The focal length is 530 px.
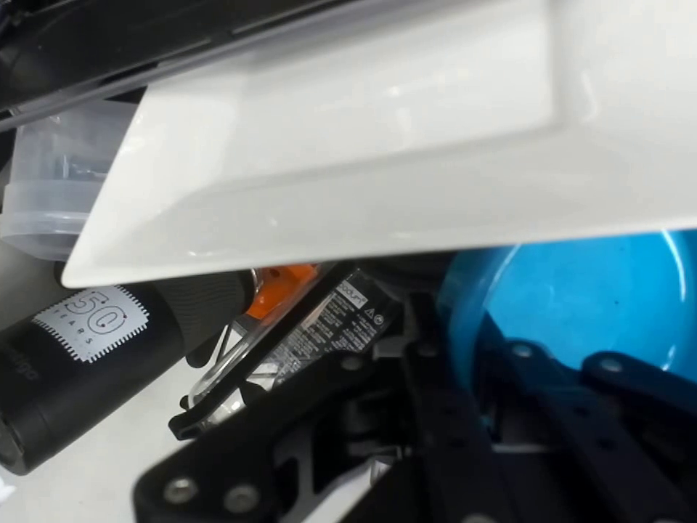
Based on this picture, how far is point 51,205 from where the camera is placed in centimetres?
22.7

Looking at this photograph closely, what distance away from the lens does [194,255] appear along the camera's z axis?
0.148 m

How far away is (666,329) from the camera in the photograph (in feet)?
0.632

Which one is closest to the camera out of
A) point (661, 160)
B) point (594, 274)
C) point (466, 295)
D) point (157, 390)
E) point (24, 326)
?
point (661, 160)

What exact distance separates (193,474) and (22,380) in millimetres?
242

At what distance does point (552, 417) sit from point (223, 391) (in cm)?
25.9

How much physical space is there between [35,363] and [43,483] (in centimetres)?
11.5

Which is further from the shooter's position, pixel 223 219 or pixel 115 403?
pixel 115 403

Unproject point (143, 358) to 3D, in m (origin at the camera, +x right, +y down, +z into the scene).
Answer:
(-0.127, 0.060, 0.331)

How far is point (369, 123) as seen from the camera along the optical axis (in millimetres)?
158

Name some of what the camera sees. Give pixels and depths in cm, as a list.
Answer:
- blue pan (585, 298): 18.7 cm
- black tumbler (98, 355): 30.7 cm
- white rectangular plate (396, 167): 14.4 cm

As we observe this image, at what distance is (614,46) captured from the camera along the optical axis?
0.127m

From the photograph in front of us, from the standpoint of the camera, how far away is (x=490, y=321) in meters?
0.145

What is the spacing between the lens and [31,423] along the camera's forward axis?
277 mm

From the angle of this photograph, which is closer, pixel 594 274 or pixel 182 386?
pixel 594 274

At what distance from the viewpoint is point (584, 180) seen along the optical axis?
0.111 meters

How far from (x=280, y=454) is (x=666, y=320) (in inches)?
6.34

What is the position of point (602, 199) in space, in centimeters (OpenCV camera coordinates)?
(5.0, -1.2, 10.5)
